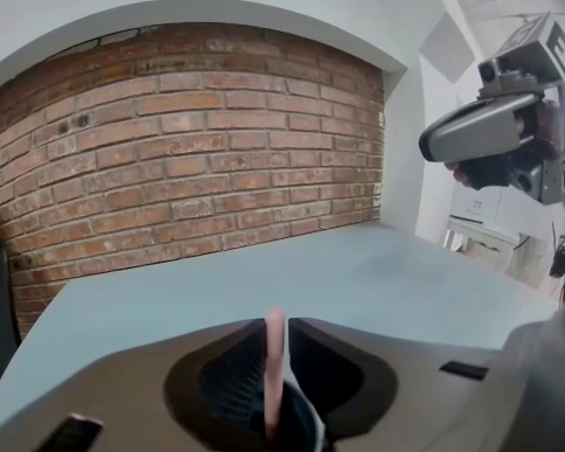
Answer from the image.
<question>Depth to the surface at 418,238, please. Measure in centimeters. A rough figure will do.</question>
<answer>62cm.</answer>
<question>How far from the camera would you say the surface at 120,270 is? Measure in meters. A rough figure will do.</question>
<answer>0.39m.</answer>
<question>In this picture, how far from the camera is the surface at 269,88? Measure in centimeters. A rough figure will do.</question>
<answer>45cm.</answer>
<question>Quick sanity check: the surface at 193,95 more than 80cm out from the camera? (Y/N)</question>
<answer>N.</answer>
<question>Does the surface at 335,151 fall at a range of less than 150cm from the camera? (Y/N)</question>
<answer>Y.</answer>
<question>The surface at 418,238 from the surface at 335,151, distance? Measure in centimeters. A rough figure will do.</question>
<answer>47cm.</answer>
